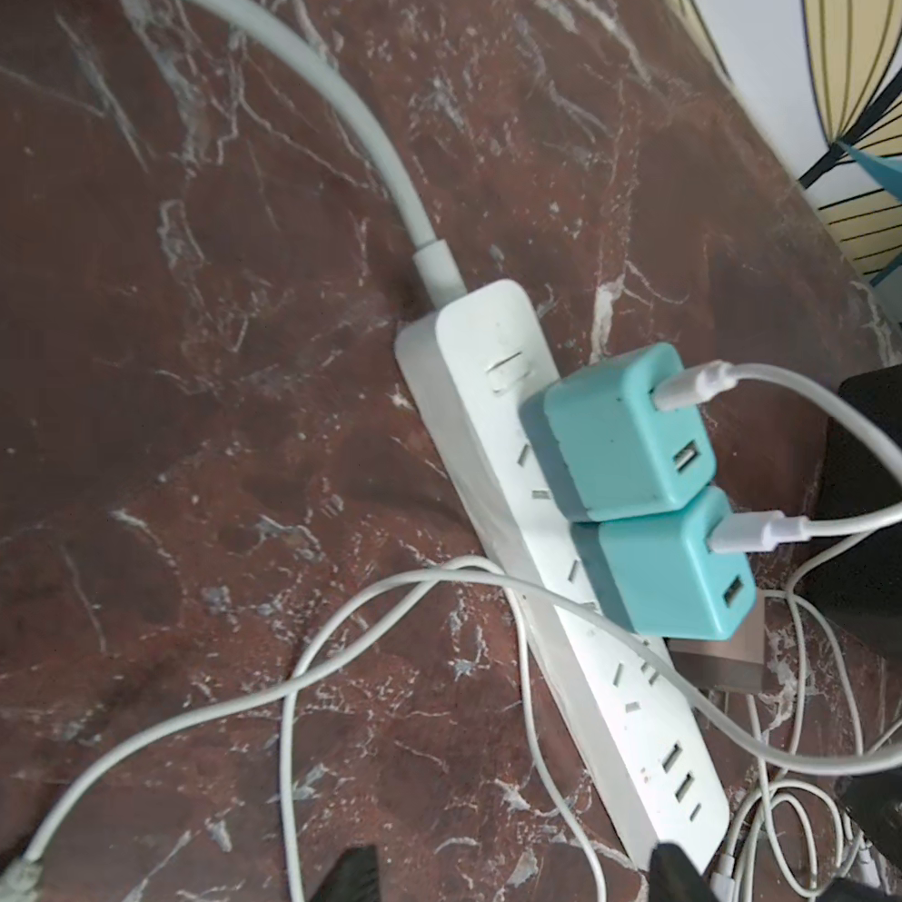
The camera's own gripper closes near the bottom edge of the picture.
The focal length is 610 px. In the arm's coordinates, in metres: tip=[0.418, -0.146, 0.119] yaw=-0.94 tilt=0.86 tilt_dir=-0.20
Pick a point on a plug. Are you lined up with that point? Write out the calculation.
Plug: pixel (678, 588)
Spot straight below the gripper: (279, 739)
Error right in the picture ≈ 0.092 m
Error up in the picture ≈ 0.038 m
Picture right, in the arm's axes = (cos(yaw), sin(yaw)) = (cos(-0.94), sin(-0.94)) = (0.590, -0.808)
Picture up, in the arm's axes = (-sin(yaw), cos(yaw)) = (0.808, 0.590)
Move = error right · picture right + error up · picture up = 0.092 · (0.590, -0.808) + 0.038 · (0.808, 0.590) = (0.085, -0.052) m
Goal = tip + move = (0.418, -0.146) + (0.085, -0.052) = (0.503, -0.198) m
Length of the move = √(0.085² + (-0.052)²) = 0.100 m
Lined up (within 0.02 m)? 0.100 ≥ 0.02, so no
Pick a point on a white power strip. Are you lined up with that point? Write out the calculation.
White power strip: pixel (478, 361)
Spot straight below the gripper: (279, 739)
Error right in the picture ≈ 0.047 m
Error up in the picture ≈ 0.102 m
Picture right, in the arm's axes = (cos(yaw), sin(yaw)) = (cos(-0.94), sin(-0.94)) = (0.590, -0.808)
Picture up, in the arm's axes = (-sin(yaw), cos(yaw)) = (0.808, 0.590)
Move = error right · picture right + error up · picture up = 0.047 · (0.590, -0.808) + 0.102 · (0.808, 0.590) = (0.110, 0.022) m
Goal = tip + move = (0.418, -0.146) + (0.110, 0.022) = (0.528, -0.124) m
Length of the move = √(0.110² + 0.022²) = 0.112 m
Lined up (within 0.02 m)? 0.112 ≥ 0.02, so no
